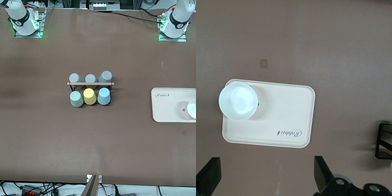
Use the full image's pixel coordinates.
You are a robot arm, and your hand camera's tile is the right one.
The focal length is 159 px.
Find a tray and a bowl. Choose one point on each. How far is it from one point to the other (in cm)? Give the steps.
Tray: pixel (285, 122), depth ≈ 55.9 cm
Bowl: pixel (238, 101), depth ≈ 52.6 cm
Offset in the image plane ≈ 17.2 cm
Depth offset = 55.9 − 52.6 = 3.3 cm
Straight-line distance = √(offset in the image plane² + depth offset²) = √(17.2² + 3.3²) = 17.5 cm
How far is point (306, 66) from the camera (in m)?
0.542
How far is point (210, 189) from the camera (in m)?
0.128
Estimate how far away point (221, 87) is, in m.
0.540
